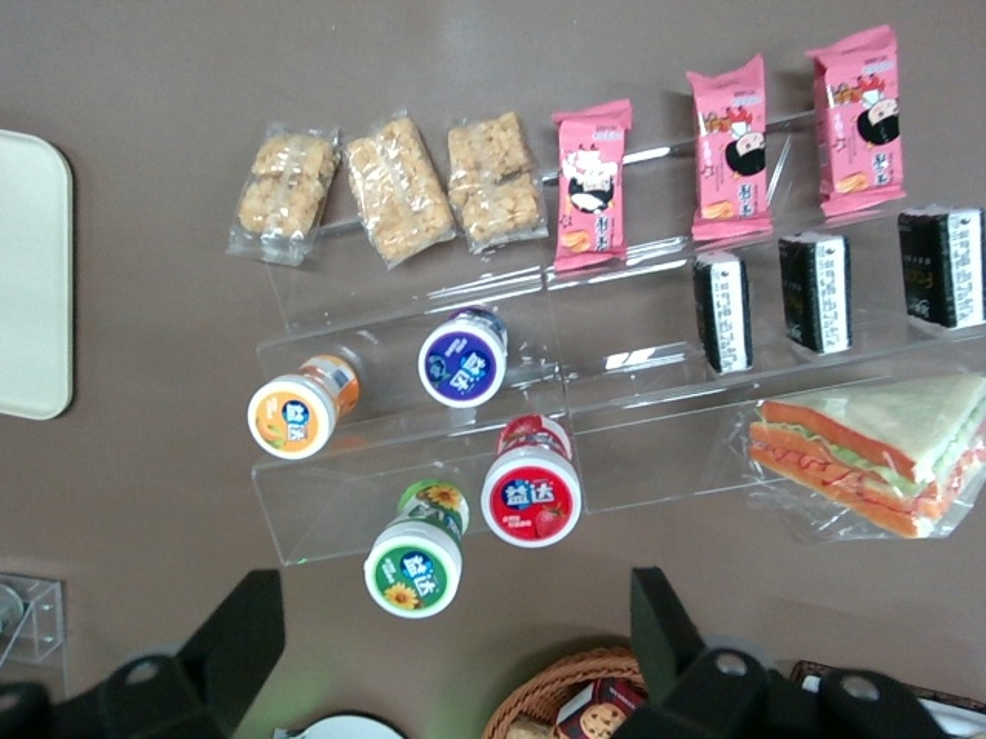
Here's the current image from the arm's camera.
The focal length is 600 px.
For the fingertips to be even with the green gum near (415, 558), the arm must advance 17.4 cm.
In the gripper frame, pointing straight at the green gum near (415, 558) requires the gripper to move down.
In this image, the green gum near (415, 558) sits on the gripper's left.
